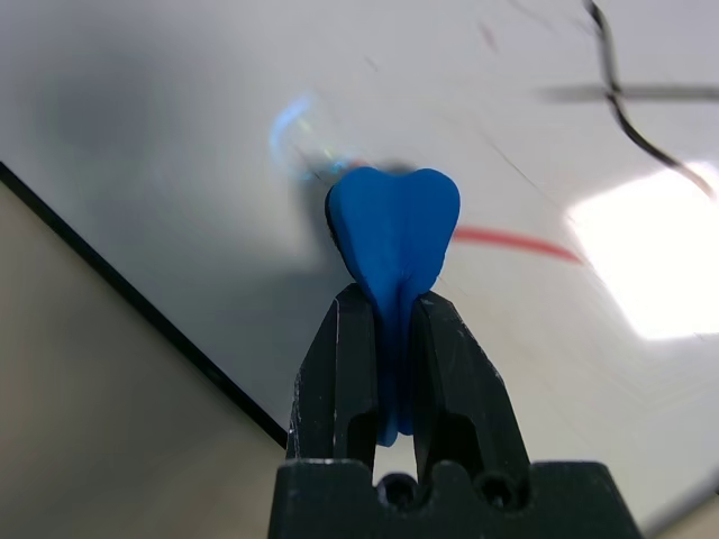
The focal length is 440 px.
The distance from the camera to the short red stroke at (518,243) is 12.4 centimeters.
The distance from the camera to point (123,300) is 12.8 centimeters.
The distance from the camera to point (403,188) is 11.1 centimeters.
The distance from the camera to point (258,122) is 12.5 centimeters.
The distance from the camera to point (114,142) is 13.0 centimeters.
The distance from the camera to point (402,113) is 12.1 centimeters.
